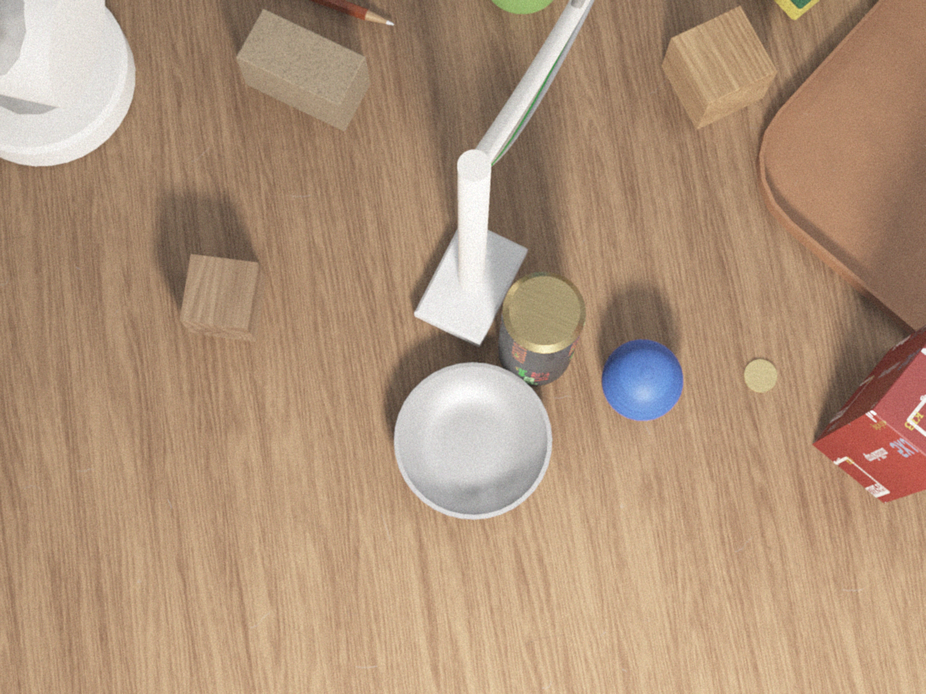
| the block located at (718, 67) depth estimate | 107 centimeters. |
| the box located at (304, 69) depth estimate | 107 centimeters. |
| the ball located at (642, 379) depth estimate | 103 centimeters. |
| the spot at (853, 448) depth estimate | 101 centimeters. |
